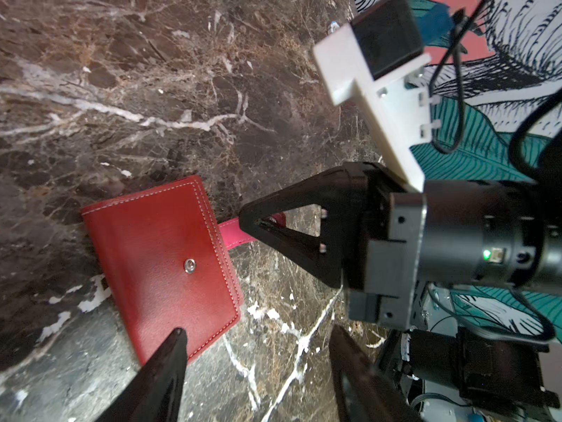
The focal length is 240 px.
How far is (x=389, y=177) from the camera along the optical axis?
0.136 meters

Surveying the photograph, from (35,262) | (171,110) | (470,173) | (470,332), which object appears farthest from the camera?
(470,173)

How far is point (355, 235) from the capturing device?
0.463 feet

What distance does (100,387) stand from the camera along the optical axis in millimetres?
124

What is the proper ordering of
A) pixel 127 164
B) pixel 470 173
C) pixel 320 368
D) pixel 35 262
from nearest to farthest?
1. pixel 35 262
2. pixel 127 164
3. pixel 320 368
4. pixel 470 173

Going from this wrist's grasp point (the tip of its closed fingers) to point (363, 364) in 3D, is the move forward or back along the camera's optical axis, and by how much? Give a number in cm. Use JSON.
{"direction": "back", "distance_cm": 2.0}

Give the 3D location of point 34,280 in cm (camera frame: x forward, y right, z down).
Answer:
(10.9, -12.7, 3.3)

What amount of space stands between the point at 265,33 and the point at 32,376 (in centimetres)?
33.0

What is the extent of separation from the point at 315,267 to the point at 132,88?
0.171 metres

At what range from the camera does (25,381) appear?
10.3cm

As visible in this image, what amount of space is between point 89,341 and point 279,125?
0.774ft

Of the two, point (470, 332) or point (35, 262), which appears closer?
point (35, 262)

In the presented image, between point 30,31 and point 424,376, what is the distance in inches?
21.11

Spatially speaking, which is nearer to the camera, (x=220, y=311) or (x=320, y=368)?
(x=220, y=311)

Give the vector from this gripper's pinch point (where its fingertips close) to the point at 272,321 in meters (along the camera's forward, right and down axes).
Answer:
(0.125, 0.001, 0.047)

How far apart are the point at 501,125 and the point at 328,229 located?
1.751ft

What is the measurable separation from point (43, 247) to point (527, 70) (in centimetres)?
67.7

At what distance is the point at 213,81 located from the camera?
0.206 m

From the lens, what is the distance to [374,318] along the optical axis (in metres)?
0.127

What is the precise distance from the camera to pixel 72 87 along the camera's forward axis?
13.0cm

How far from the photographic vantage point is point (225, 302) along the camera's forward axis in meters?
0.170

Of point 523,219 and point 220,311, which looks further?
point 220,311

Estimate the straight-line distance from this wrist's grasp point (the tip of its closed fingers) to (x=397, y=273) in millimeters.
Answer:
69

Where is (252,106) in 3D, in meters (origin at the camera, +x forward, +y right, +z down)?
(0.237, -0.030, -0.100)

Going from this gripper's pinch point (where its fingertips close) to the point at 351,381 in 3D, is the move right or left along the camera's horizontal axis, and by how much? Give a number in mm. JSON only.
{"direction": "right", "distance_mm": 32}

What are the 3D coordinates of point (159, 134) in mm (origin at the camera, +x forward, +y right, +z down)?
(165, -90, -53)

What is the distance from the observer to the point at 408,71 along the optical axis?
0.119 m
